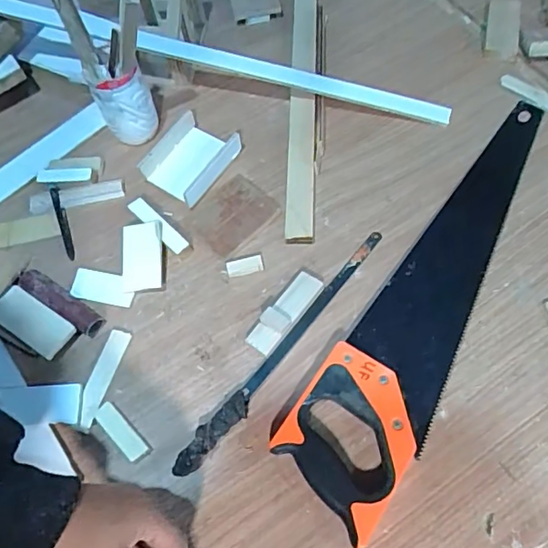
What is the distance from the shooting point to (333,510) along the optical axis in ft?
1.492

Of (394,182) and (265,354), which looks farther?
(394,182)

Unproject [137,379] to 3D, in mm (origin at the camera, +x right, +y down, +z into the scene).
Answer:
(-136, 105, 528)

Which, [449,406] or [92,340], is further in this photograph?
[92,340]

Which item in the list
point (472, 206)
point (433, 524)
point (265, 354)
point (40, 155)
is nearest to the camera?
point (433, 524)

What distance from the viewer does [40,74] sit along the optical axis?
2.447 ft

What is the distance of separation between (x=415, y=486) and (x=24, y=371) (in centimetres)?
39.6

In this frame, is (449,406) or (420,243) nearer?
(449,406)

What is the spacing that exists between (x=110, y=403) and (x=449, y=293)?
35.5 cm

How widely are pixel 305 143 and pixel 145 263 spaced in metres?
0.231

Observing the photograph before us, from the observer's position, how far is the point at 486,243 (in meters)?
0.564

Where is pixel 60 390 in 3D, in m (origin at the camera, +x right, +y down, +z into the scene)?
(-0.209, 0.115, 0.523)

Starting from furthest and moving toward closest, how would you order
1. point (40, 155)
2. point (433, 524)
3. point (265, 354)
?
point (40, 155), point (265, 354), point (433, 524)

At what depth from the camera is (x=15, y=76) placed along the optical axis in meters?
0.688

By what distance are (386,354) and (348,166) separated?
0.791 ft

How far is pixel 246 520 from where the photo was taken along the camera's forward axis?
0.462 m

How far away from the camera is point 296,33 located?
0.720 metres

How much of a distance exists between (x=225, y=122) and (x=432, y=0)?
1.138 ft

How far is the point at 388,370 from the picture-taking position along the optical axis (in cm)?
49.2

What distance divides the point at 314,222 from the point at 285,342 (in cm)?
14.4

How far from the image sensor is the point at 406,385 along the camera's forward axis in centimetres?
48.7

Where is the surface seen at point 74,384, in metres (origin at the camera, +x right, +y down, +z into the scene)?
(-0.197, 0.109, 0.524)

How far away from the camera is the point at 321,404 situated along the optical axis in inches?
19.61
